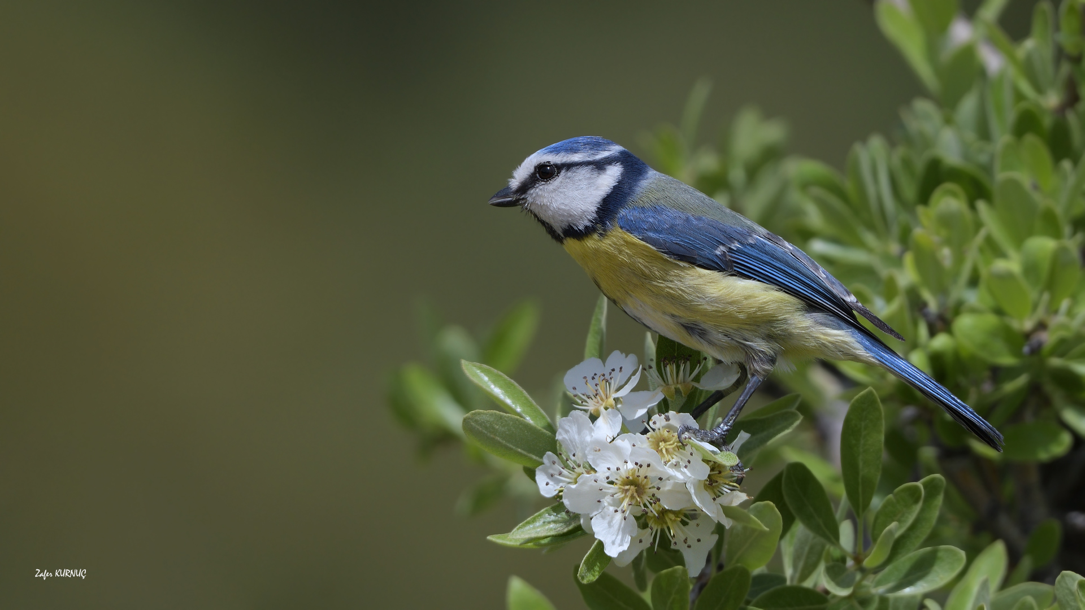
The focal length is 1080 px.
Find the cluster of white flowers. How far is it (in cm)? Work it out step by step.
Location: (637, 467)
Edges: (565, 375), (706, 554)
Span in pixels = sqrt((706 - 565)^2 + (554 - 375)^2) = 228 px
Physical span: about 4.1 cm
Depth = focal length * physical span / span in pixels = 1080 * 4.1 / 228 = 19.4 cm
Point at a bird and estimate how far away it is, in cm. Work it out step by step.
Location: (706, 275)
Edges: (520, 166), (1002, 444)
Span in pixels = sqrt((1002 - 520)^2 + (444 - 166)^2) = 556 px
Physical span: about 13.0 cm
Depth = focal length * physical span / span in pixels = 1080 * 13.0 / 556 = 25.3 cm
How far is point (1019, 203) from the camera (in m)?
0.250
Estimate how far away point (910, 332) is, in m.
0.249
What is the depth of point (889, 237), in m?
0.282
